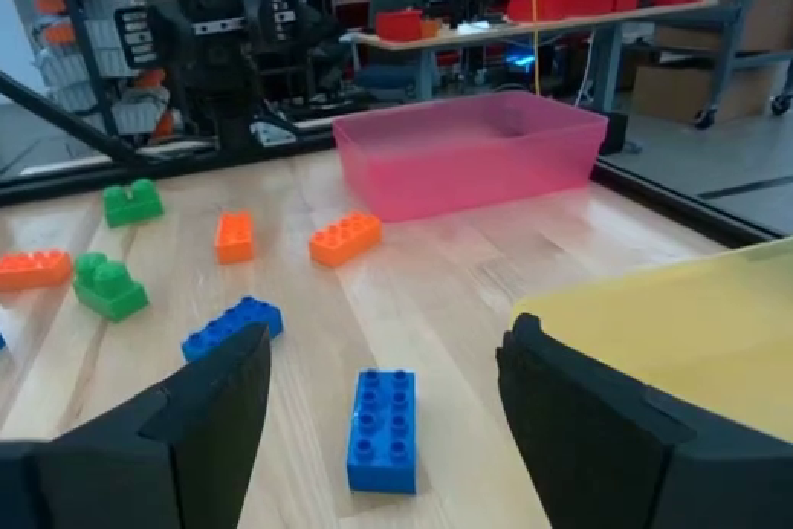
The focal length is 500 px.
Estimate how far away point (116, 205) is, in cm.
54.3
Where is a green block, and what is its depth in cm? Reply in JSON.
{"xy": [107, 289], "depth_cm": 37.5}
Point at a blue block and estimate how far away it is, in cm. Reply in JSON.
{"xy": [382, 422], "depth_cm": 24.6}
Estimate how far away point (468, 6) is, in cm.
253.3
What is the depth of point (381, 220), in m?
0.481
